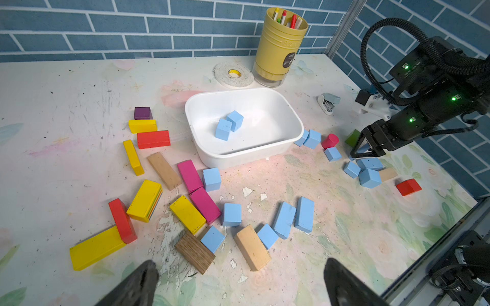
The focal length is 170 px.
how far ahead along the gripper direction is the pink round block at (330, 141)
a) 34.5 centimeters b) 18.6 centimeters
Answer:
a
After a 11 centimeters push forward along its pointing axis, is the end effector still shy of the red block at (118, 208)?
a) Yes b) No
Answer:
a
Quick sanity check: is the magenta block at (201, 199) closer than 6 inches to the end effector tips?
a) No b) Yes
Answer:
a
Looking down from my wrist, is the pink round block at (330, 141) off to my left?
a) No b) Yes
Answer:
a
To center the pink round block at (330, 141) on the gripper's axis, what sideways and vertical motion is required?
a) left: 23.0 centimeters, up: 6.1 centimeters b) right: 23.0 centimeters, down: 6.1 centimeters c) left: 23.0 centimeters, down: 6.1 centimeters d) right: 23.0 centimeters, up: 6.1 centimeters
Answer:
b
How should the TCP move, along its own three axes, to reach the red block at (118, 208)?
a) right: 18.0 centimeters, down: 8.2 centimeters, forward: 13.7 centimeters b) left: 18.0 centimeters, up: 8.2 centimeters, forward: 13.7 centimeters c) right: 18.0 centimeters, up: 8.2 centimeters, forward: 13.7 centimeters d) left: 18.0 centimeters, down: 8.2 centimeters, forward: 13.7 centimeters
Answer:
d
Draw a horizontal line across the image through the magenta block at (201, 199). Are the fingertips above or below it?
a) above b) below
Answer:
b
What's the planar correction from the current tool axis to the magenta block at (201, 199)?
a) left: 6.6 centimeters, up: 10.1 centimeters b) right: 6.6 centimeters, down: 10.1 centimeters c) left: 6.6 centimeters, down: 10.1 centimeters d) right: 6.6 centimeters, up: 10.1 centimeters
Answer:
c
